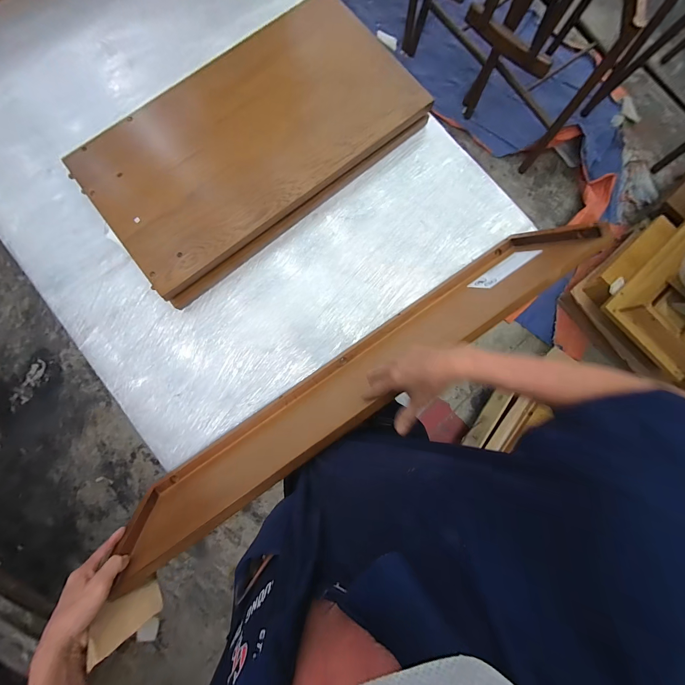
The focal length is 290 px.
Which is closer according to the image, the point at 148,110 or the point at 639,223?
the point at 148,110

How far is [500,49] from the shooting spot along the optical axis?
1.28 metres

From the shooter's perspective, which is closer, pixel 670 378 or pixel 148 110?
pixel 148 110

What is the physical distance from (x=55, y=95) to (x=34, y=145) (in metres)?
0.14

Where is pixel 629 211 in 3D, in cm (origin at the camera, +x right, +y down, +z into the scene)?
(149.0, -67.9, 151.6)

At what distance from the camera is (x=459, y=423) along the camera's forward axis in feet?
4.63

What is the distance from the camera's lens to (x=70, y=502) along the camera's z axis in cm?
145.9

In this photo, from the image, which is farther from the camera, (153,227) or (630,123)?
(630,123)

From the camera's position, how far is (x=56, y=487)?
1.47 meters

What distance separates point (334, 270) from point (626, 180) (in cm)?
190.3

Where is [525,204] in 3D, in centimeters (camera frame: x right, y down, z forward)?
(95.1, -71.6, 151.8)

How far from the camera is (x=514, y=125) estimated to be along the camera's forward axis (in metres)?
1.50

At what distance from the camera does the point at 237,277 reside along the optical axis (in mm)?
671

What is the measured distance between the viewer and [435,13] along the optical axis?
148.5cm

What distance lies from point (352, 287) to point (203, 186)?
39.4 cm

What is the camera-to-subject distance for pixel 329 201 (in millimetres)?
695

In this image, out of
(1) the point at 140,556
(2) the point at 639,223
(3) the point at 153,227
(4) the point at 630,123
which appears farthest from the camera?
(4) the point at 630,123

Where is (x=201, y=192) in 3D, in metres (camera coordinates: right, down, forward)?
(-0.309, -0.327, 0.639)

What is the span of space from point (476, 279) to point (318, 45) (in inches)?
27.52

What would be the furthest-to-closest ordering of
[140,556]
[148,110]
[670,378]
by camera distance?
[670,378], [148,110], [140,556]

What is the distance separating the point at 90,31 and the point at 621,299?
6.223 feet

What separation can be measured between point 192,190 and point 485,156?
5.357 ft

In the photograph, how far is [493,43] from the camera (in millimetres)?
1271
